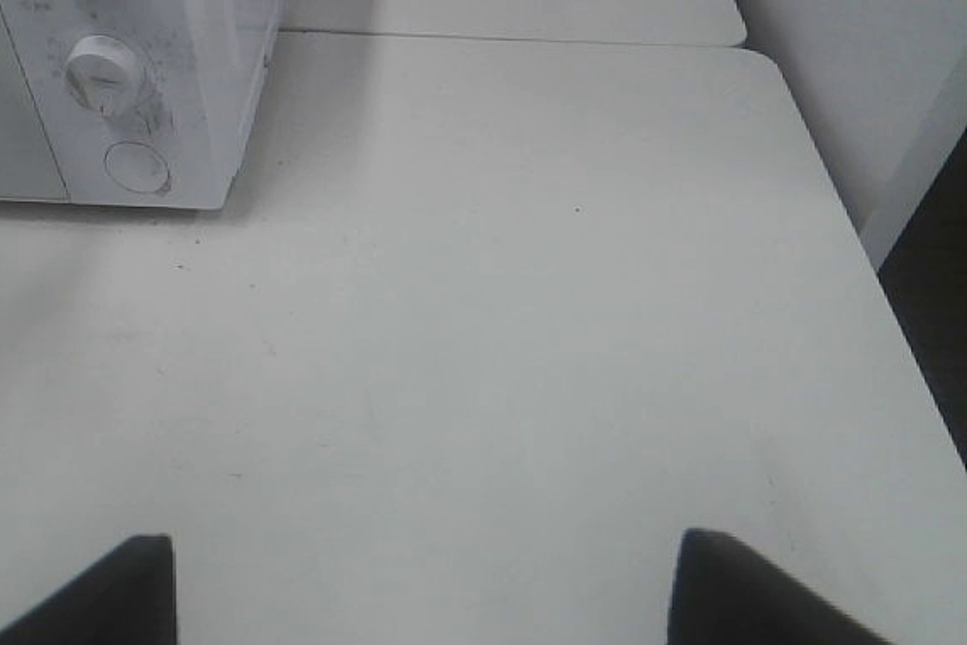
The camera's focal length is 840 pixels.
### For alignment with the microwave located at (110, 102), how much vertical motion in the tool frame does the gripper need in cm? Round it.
Move 5 centimeters up.

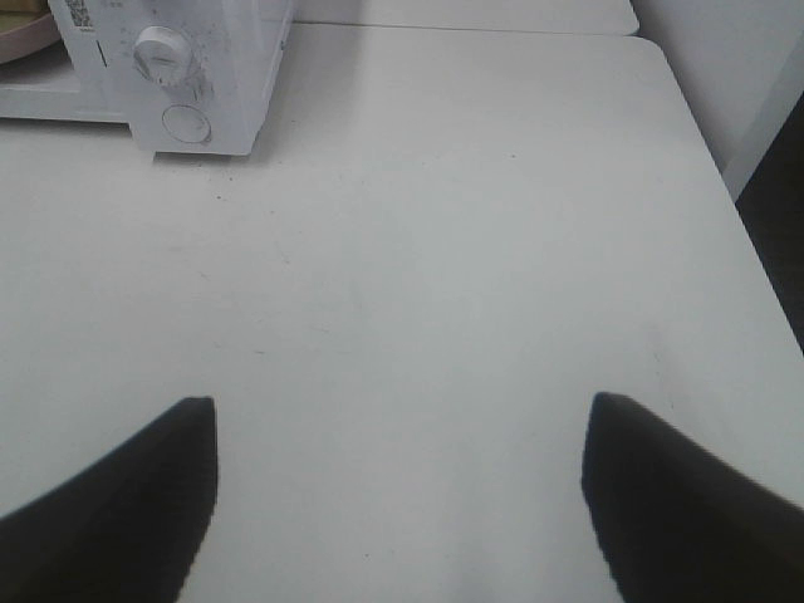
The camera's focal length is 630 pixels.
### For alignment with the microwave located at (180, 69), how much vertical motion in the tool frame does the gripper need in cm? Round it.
Move 5 centimeters up.

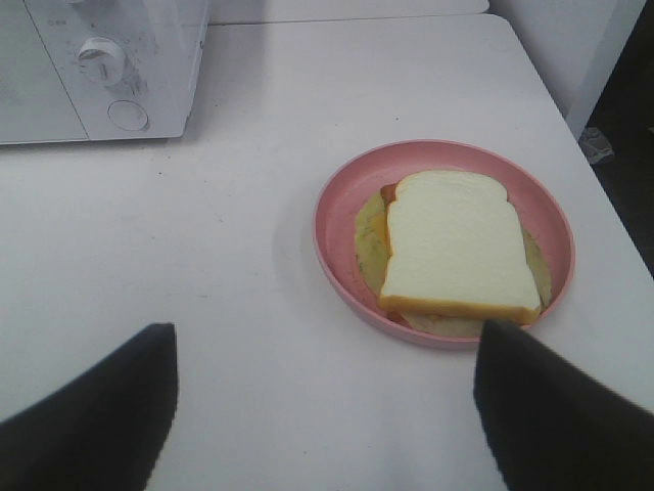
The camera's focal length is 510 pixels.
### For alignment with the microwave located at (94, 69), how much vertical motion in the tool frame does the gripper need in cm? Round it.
Move 4 centimeters up.

